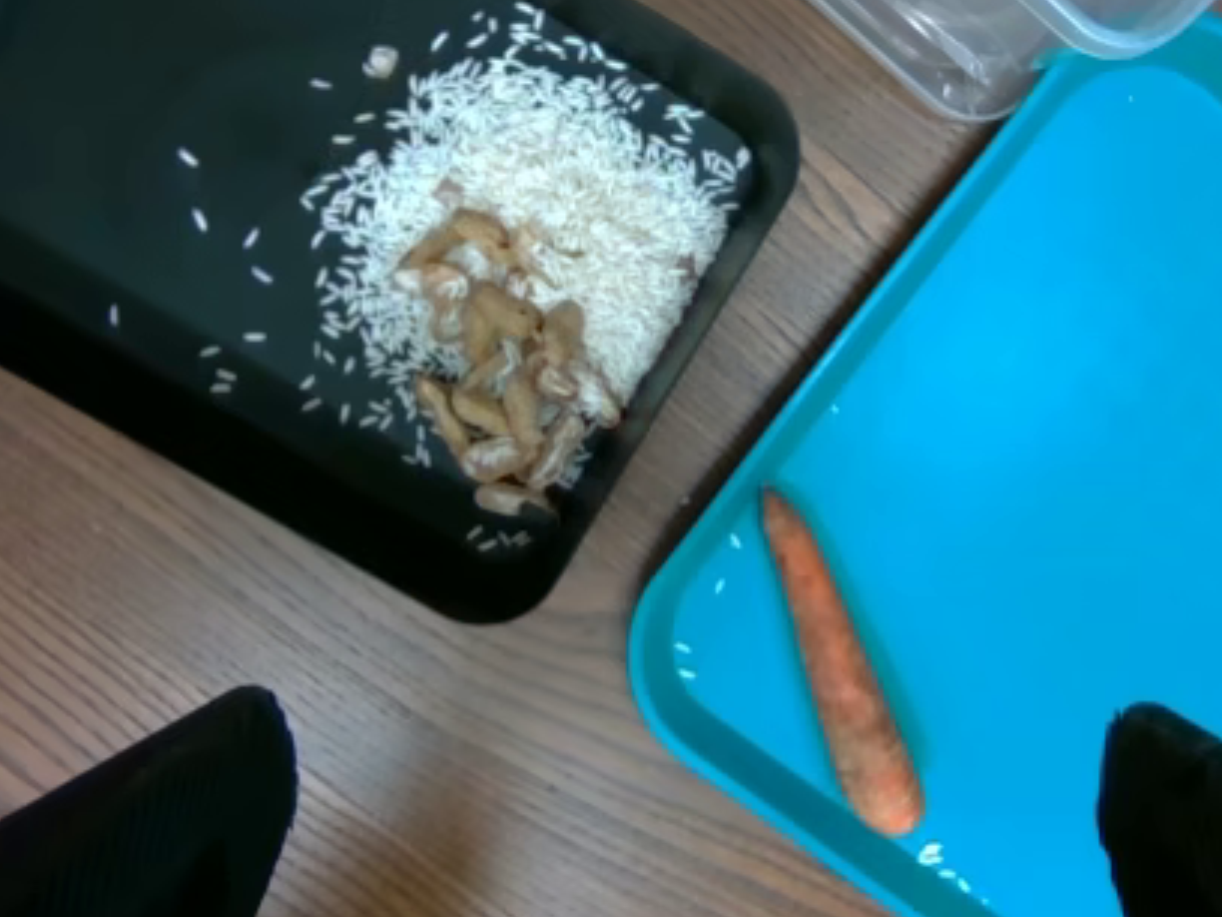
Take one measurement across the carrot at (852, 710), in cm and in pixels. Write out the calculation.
Physical size ≈ 12.5 cm
Edge pixels: (768, 486), (899, 834)
Size in pixels = √((899 - 768)² + (834 - 486)²) = 372 px
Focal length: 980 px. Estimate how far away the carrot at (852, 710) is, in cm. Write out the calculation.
Distance from the camera = focal length × physical size / size in pixels = 980 × 12.5 / 372 = 32.9 cm
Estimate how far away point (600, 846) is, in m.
0.350
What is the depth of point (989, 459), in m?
0.337
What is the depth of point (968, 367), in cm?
33.3
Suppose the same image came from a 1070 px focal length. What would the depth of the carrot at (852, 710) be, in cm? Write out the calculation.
Distance from the camera = focal length × physical size / size in pixels = 1070 × 12.5 / 372 = 36.0 cm
